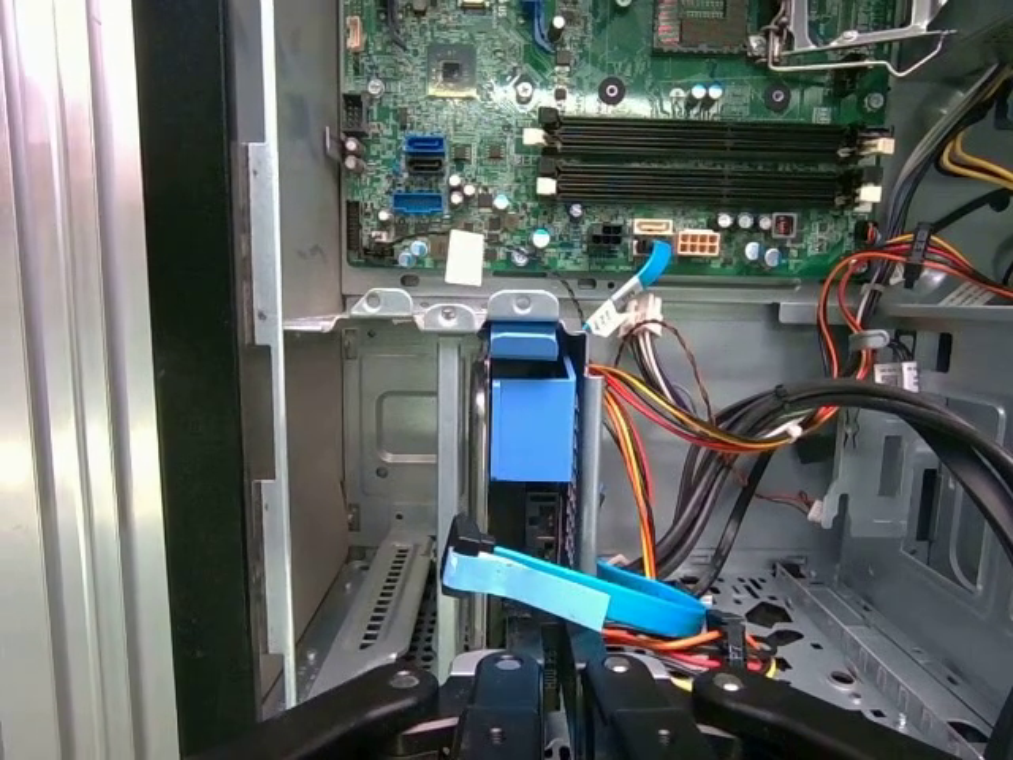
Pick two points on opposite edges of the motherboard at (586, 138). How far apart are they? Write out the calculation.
Physical span ≈ 24.3 cm
Opposite edges: (342, 138), (887, 138)
Span in pixels = 887 - 342 = 545 px
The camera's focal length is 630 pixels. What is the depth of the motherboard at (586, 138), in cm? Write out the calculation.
Distance = focal length * physical span / span in pixels = 630 * 24.3 / 545 = 28.1 cm
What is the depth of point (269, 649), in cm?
15.7
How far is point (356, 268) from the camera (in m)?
0.301
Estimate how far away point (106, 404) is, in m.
0.321
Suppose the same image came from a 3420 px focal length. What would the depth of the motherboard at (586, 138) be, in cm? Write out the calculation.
Distance = focal length * physical span / span in pixels = 3420 * 24.3 / 545 = 152.5 cm
